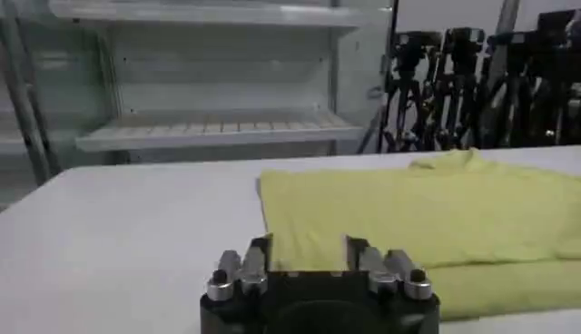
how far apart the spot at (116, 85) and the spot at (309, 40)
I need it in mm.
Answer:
The distance separating the spot at (116, 85) and the spot at (309, 40) is roughly 797 mm.
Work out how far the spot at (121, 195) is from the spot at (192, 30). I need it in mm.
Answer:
The estimated distance from the spot at (192, 30) to the spot at (121, 195) is 959 mm.
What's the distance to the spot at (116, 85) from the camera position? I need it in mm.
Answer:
Seen from the camera, the spot at (116, 85) lies at a depth of 1172 mm.
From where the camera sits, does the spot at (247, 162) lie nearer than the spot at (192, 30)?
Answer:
Yes.
